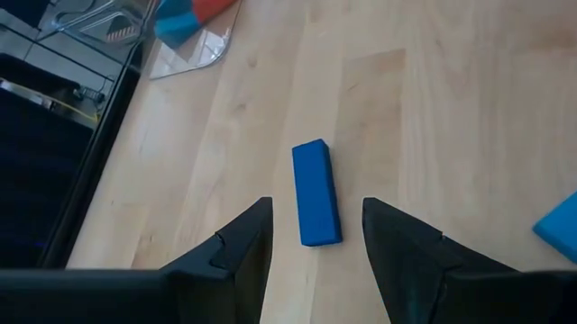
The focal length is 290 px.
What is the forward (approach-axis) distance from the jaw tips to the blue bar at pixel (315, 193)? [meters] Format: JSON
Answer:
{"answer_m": 0.080}
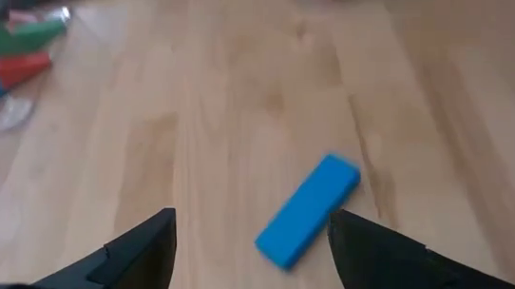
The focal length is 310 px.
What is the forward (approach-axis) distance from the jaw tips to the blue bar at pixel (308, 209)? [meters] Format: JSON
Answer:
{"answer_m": 0.071}
